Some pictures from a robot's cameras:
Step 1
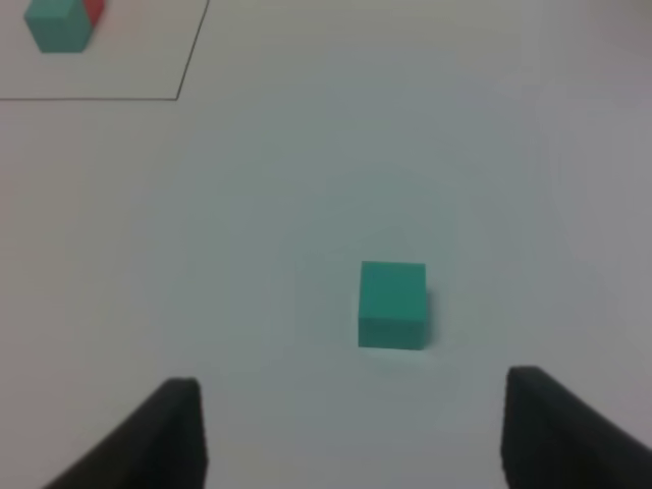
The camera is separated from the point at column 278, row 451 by 0.355 m.
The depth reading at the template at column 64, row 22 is 0.559 m.
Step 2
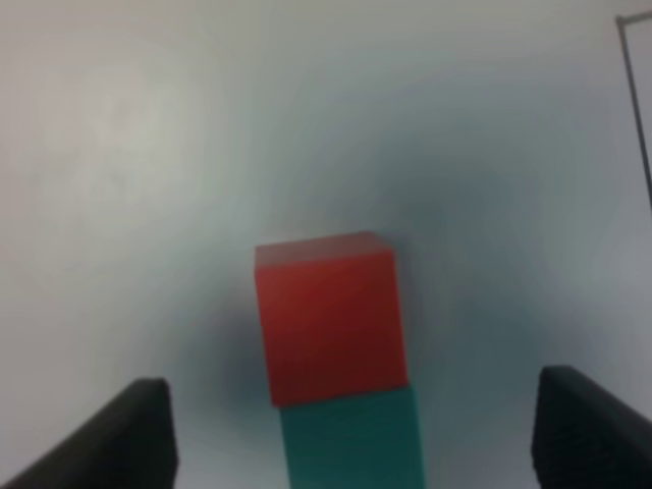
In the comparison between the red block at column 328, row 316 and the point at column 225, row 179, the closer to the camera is the red block at column 328, row 316.
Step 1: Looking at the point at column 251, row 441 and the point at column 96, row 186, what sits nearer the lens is the point at column 251, row 441.
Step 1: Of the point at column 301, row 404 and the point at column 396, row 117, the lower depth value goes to the point at column 301, row 404.
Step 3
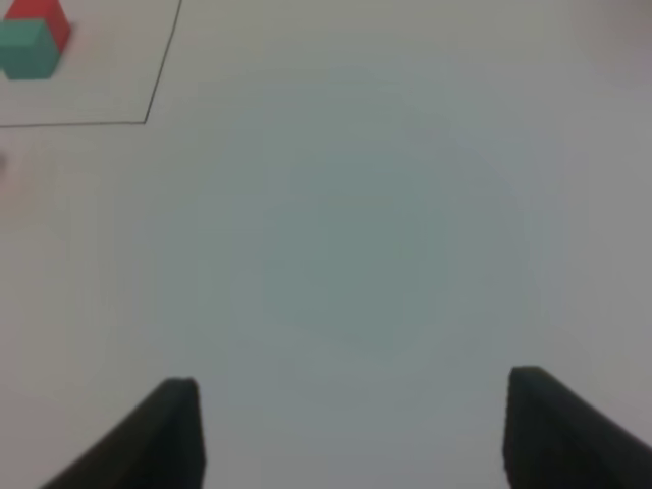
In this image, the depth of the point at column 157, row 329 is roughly 0.416 m.
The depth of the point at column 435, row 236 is 0.456 m.
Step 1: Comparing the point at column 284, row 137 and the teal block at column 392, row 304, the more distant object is the point at column 284, row 137.
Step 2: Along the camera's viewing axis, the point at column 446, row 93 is 0.223 m out.
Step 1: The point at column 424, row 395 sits 0.372 m from the camera.
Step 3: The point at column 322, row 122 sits 0.537 m from the camera.
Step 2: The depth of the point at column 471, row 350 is 0.239 m.
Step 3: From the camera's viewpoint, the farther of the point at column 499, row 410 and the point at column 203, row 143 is the point at column 203, row 143.
